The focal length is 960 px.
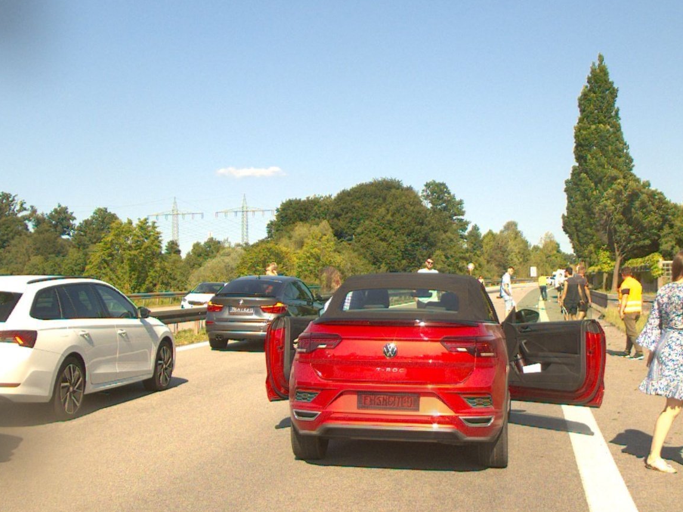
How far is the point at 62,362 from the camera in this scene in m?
9.92

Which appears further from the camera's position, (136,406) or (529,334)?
(136,406)

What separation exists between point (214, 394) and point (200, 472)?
4.80 m

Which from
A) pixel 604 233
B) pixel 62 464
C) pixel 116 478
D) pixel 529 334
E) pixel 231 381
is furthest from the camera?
pixel 604 233

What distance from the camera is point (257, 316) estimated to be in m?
18.9

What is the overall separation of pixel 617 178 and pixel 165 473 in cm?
4967

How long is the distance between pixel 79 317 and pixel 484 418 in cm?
524

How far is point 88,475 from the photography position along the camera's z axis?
7.42m

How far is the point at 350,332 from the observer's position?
7.41 meters

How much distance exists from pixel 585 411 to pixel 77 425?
5540mm

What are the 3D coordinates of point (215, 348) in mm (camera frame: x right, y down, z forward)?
(-2562, 1798, 19517)

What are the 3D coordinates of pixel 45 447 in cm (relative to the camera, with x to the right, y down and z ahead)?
(-262, 162, 852)

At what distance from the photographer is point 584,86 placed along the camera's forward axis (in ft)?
211

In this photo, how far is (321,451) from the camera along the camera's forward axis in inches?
311

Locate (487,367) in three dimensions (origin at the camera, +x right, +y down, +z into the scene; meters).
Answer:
(1.10, 0.80, 7.26)

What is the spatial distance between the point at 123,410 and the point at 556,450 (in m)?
4.93

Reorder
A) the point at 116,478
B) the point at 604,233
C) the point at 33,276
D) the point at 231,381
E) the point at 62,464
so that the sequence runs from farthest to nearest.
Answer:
the point at 604,233 → the point at 231,381 → the point at 33,276 → the point at 62,464 → the point at 116,478

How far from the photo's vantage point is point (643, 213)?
5119 cm

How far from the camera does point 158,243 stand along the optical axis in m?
75.8

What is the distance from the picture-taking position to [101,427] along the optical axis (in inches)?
372

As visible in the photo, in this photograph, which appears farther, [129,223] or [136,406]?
[129,223]

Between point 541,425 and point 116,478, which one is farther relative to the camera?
point 541,425

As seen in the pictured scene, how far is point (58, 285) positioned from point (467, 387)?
519 cm
